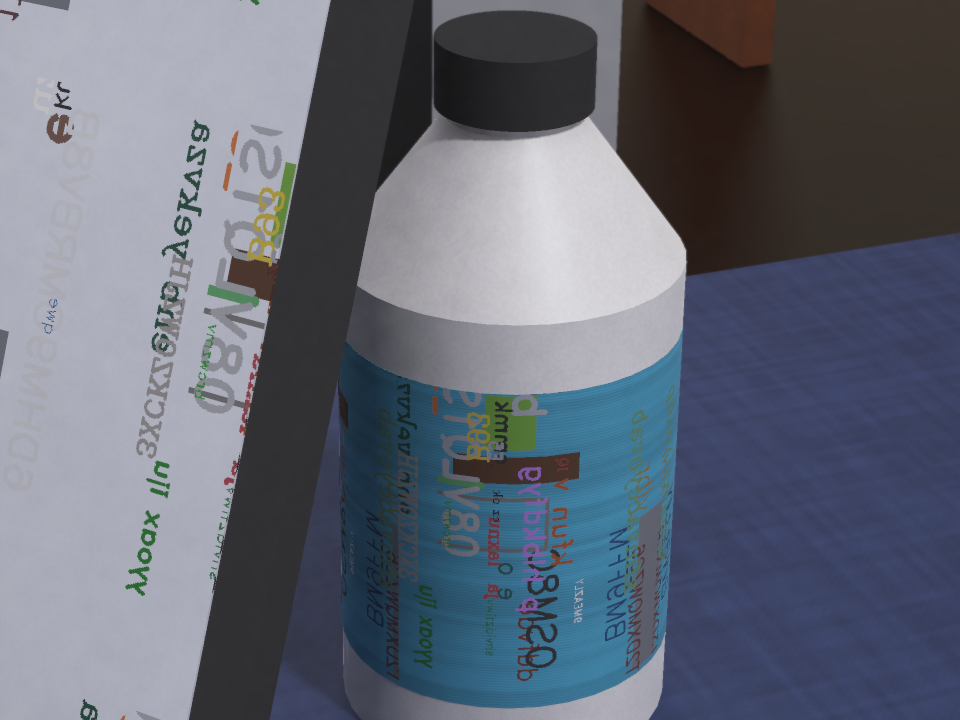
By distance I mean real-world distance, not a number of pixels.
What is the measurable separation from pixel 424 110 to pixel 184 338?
158.2 centimetres

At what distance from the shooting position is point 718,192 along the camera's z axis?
292.3cm

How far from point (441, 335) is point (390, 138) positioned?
150.8cm

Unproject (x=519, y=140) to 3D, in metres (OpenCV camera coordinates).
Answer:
(0.007, -0.040, 0.420)

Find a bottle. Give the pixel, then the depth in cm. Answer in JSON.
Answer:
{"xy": [510, 402], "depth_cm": 42.1}

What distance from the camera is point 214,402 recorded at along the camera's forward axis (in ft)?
1.13

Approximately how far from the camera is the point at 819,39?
346.4cm

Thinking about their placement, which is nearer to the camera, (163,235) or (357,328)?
(163,235)

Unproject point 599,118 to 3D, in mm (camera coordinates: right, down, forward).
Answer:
(135, -273, 2631)

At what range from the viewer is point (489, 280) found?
416mm

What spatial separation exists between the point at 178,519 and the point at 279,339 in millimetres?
32

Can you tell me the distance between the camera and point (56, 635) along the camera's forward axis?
35.7cm

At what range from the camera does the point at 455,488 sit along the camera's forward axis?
16.97 inches

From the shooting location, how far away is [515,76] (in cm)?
41.3

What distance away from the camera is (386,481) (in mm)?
439

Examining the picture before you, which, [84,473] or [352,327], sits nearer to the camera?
[84,473]

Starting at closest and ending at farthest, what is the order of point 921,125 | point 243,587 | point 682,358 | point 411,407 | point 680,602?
point 243,587, point 411,407, point 680,602, point 682,358, point 921,125

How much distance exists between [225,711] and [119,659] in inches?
0.78
